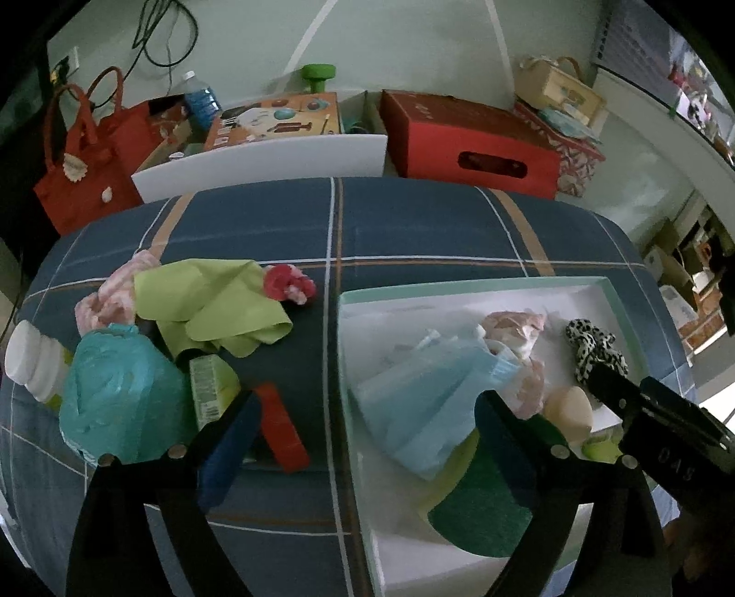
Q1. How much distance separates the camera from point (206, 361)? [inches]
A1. Point (206, 361) sits about 5.8 in away.

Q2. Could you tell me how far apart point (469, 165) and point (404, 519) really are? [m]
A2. Close to 0.489 m.

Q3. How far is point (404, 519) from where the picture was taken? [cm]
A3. I'd estimate 14.3 cm.

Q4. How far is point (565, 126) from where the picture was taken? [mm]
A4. It's about 376 mm away.

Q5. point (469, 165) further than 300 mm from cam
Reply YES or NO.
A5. YES

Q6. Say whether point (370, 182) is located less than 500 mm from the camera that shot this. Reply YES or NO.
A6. YES

